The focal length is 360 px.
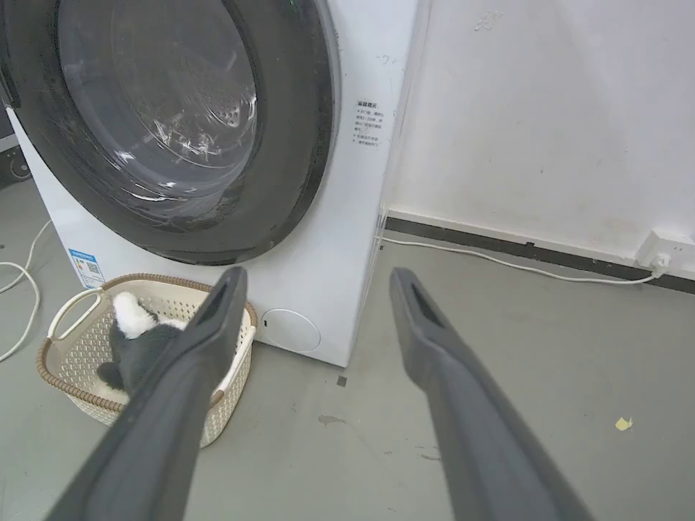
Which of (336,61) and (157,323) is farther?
(157,323)

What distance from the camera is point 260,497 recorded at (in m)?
0.51

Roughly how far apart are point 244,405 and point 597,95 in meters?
0.95

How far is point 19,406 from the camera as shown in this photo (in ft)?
1.76

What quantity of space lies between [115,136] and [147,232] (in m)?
0.16

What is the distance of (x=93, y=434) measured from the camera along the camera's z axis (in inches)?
20.56

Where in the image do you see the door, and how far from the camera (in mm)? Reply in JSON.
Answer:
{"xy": [296, 108], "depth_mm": 353}

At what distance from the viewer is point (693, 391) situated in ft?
2.46

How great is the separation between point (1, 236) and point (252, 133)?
0.95 m

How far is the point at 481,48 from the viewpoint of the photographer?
774 mm

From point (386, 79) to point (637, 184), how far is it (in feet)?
2.69

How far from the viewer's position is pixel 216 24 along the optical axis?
38.4cm

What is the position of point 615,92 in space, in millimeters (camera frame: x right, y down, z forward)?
(559, -352, 776)

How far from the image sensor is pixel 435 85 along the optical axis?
833 millimetres

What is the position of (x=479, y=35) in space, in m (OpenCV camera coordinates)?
(0.276, -0.473, 0.761)

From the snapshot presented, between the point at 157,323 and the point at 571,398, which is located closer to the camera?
the point at 157,323

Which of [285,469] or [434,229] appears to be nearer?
[285,469]

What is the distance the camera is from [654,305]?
0.95 m
